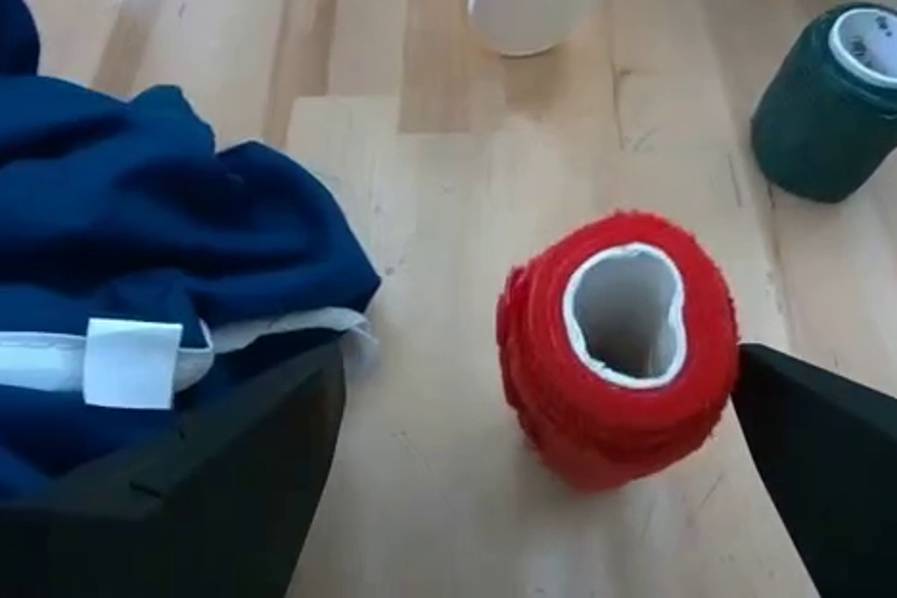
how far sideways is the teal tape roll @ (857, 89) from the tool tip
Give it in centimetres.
right: 10

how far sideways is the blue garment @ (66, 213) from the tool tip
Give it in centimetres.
left: 10

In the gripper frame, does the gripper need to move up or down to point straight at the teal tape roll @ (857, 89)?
up

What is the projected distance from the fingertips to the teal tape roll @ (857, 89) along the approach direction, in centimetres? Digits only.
10

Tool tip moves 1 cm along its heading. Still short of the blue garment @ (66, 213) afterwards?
Yes

